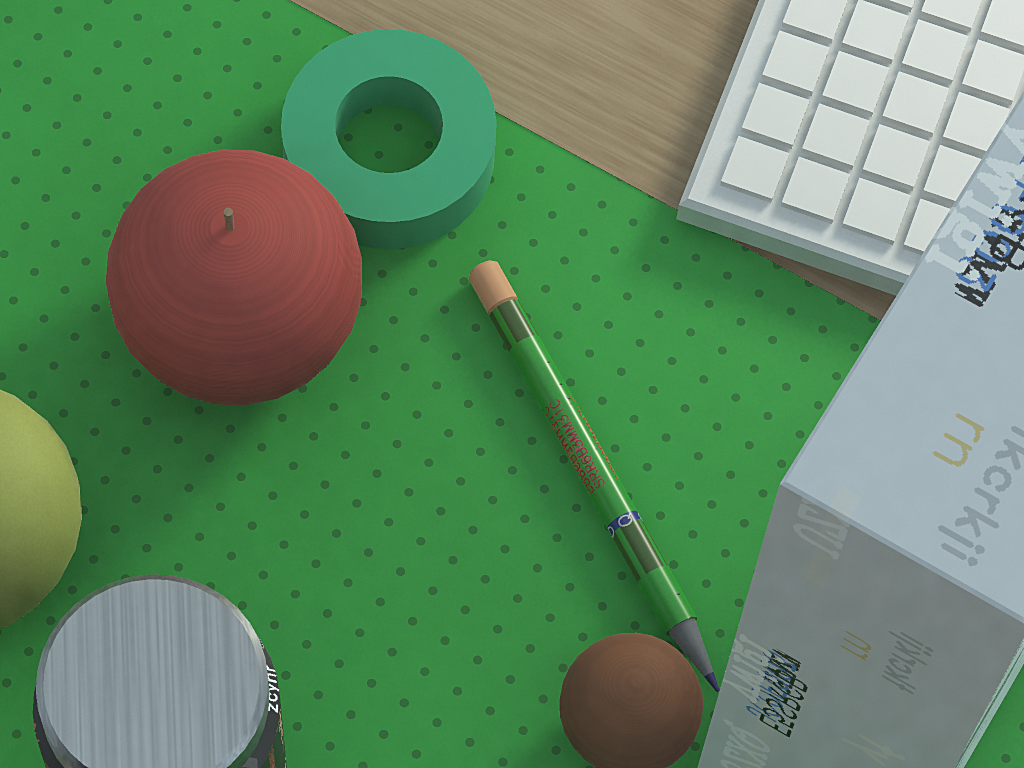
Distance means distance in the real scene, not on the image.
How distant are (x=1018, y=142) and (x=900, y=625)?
0.103 m

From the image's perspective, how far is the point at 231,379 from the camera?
3.205 feet

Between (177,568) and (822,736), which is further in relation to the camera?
(177,568)

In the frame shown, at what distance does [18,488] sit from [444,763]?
143mm

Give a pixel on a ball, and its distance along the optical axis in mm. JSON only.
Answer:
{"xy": [631, 703], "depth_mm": 948}

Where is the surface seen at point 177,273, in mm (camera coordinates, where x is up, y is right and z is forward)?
(31, -92, 966)

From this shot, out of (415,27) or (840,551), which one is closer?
(840,551)

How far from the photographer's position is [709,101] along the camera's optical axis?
106.2cm

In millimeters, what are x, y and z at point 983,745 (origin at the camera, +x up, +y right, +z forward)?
(-102, 133, 987)

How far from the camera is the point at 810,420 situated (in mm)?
1024

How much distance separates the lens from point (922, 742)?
77.7cm

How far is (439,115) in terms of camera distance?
1.041m

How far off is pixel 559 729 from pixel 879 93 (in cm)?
21.7

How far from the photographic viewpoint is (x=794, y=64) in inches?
41.29

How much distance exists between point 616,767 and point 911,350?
0.278 metres

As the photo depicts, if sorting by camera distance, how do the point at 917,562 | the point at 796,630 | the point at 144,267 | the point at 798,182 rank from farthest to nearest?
the point at 798,182 > the point at 144,267 > the point at 796,630 > the point at 917,562

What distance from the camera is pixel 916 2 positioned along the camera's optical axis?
1.062m

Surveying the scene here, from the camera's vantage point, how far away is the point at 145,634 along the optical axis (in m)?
0.863
